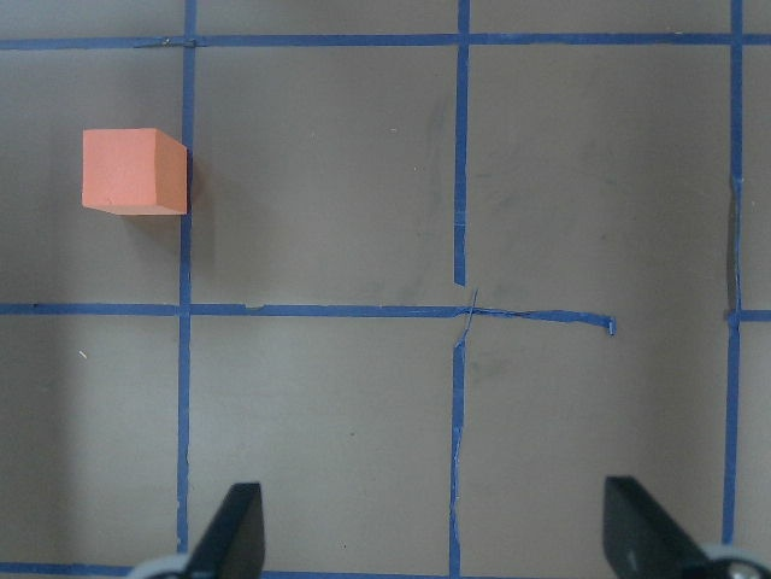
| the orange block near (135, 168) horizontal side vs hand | left |
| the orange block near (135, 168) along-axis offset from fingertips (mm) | 282 |
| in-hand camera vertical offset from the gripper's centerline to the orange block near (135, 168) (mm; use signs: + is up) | +124 |
